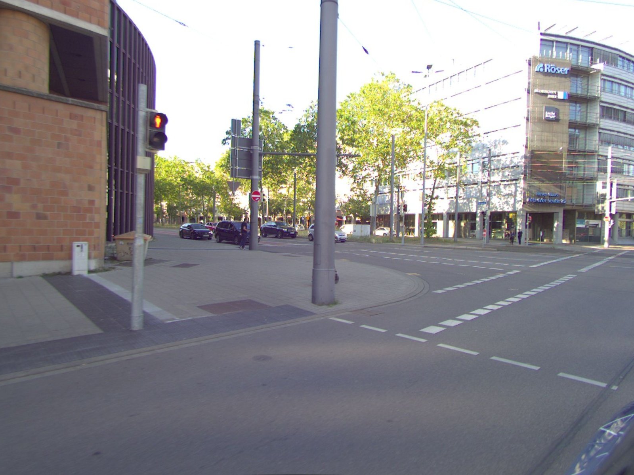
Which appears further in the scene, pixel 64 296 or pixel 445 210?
pixel 445 210

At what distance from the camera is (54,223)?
9914 mm

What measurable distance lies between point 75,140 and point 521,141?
169 feet

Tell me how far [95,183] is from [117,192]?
32.3 ft

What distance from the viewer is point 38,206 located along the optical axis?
31.6ft

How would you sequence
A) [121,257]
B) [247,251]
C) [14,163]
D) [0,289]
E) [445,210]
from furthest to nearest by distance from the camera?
1. [445,210]
2. [247,251]
3. [121,257]
4. [14,163]
5. [0,289]

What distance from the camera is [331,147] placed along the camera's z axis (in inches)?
315

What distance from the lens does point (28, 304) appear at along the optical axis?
6.68 meters

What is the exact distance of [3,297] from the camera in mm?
7032

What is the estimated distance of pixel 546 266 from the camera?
645 inches

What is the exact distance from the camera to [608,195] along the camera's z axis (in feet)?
160

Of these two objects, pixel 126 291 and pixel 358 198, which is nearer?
pixel 126 291

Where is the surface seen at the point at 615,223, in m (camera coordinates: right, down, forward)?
(39.30, -1.75, 53.99)

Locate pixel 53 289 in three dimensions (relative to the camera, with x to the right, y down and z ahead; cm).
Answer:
(-547, 104, 789)

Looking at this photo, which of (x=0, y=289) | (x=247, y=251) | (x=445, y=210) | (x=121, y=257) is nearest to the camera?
(x=0, y=289)

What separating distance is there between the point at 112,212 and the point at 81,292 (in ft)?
41.5

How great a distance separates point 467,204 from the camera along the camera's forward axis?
56.7 m

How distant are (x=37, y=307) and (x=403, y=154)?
4055 cm

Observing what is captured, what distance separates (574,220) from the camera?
5334cm

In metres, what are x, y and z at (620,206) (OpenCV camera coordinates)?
(38.74, -3.91, 52.46)

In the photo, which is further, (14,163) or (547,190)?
(547,190)

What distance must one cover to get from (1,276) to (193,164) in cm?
5368

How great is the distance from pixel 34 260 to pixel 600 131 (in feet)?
199
